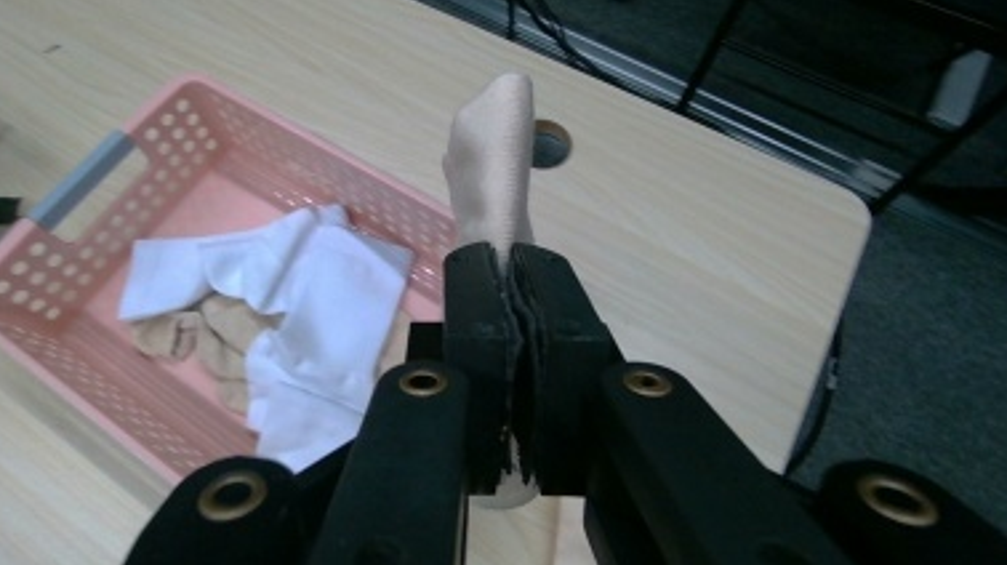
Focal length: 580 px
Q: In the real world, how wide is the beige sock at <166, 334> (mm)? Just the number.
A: 30
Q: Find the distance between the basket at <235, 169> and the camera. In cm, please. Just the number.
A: 46.7
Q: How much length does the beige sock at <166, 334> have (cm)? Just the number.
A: 4.4
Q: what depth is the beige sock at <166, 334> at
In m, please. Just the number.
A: 0.398
